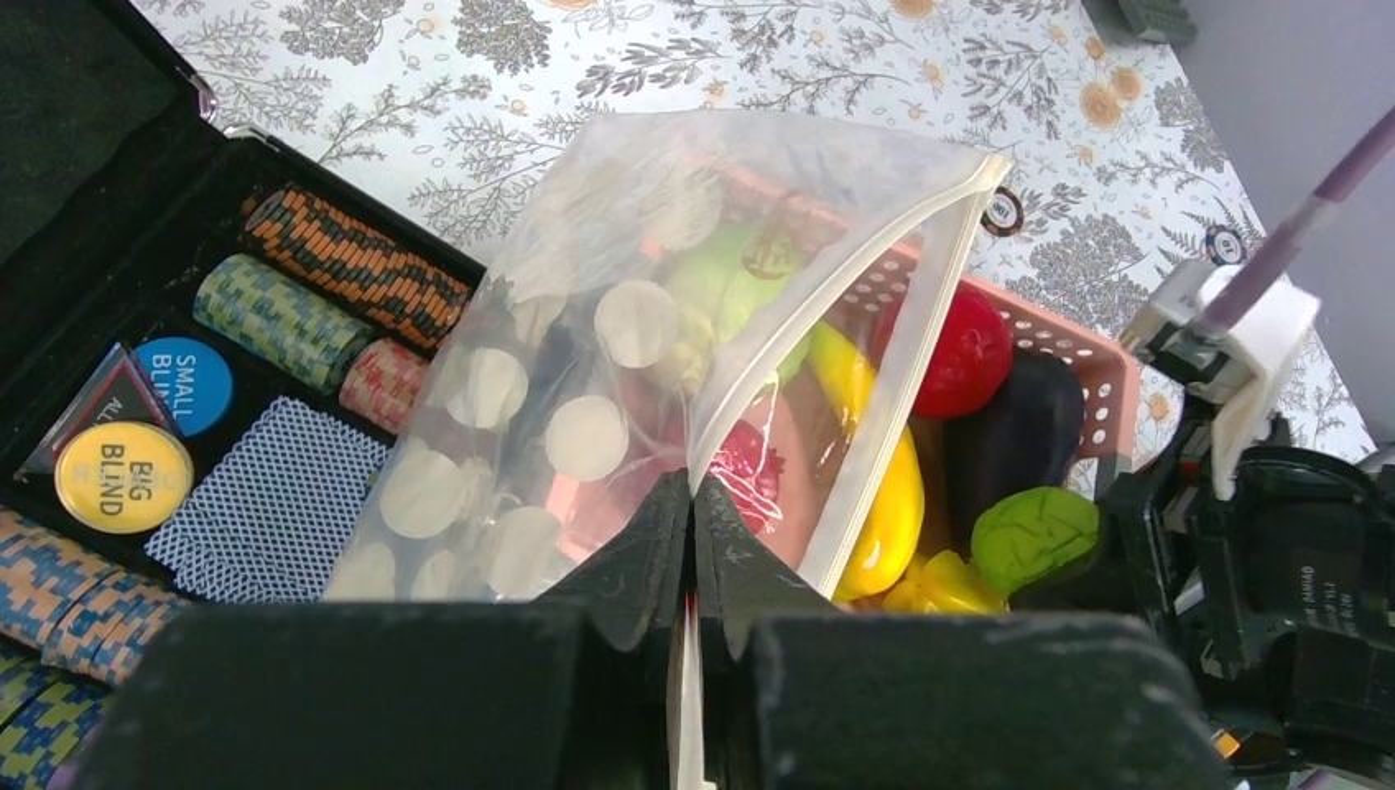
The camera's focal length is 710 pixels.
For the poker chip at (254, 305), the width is 4 centimeters.
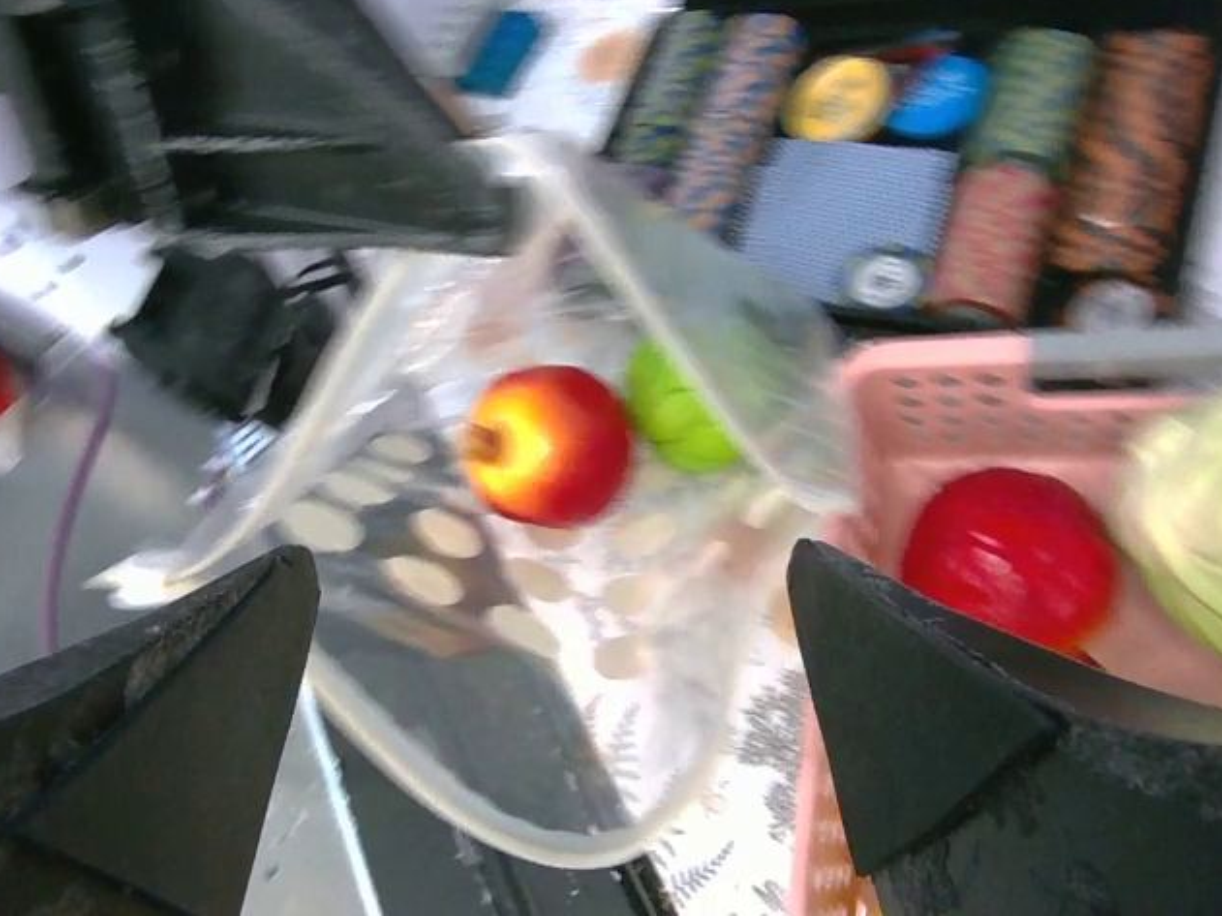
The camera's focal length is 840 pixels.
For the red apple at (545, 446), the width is 7 centimeters.
